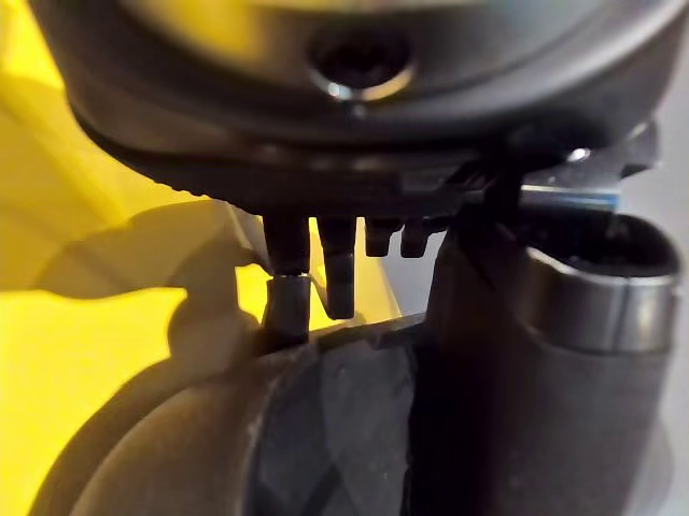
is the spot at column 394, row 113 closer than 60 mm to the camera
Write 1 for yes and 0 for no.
1

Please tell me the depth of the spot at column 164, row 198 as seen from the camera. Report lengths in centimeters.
10 cm

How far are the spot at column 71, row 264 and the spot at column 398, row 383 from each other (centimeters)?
8 cm

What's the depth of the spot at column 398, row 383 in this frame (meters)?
0.09 m

